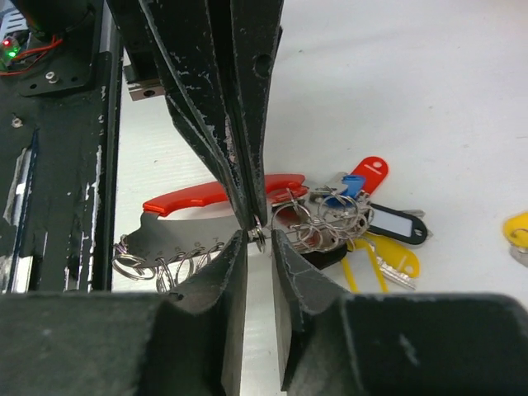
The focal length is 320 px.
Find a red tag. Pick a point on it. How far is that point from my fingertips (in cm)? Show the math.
Where the fingertips would meet: at (260, 235), depth ~ 14.9 cm
Red tag: at (373, 168), depth ~ 24.4 cm
Ahead = object depth - fingertip depth = 24.4 - 14.9 = 9.5 cm
Right of the fingertips ~ 8.5 cm
Down from the fingertips ~ -4.0 cm
Total distance = sqrt(ahead**2 + right**2 + down**2) = sqrt(9.5**2 + 8.5**2 + (-4.0)**2) = 13.4 cm
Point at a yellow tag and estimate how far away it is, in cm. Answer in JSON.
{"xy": [516, 226], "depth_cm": 21.8}
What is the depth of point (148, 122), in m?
0.285
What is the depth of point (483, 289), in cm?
20.6
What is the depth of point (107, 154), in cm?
27.4
